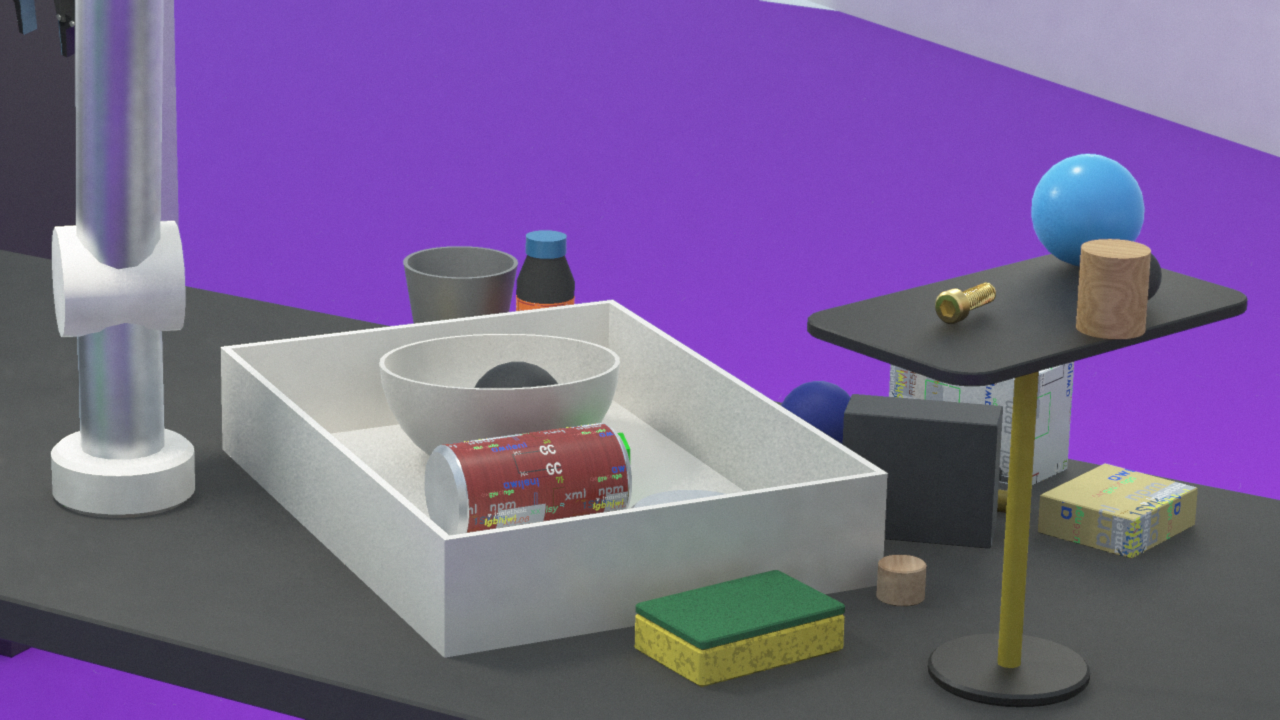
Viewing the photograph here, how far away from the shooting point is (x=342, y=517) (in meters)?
2.109

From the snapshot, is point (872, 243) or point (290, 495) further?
point (872, 243)

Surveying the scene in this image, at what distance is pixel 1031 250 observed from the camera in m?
5.446

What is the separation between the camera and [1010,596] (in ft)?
6.385

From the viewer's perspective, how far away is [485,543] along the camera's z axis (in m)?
1.966

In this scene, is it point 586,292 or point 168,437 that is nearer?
point 168,437

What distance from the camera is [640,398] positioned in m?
2.385

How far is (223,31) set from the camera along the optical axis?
6.885m

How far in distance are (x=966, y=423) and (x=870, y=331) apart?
12.33 inches

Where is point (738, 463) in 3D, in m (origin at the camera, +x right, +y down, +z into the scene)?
(0.067, 0.070, 2.255)

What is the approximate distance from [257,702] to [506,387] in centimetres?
36.0

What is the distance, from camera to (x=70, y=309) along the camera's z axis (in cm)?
214.1

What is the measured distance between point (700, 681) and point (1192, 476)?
2578mm

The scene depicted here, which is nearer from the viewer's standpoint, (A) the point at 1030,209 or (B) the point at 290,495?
(B) the point at 290,495

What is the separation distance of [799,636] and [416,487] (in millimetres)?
374

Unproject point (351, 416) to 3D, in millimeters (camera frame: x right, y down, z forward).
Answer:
(-204, 40, 2348)

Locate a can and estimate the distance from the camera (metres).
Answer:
(527,478), 2.124 metres

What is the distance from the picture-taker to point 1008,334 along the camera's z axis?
72.71 inches
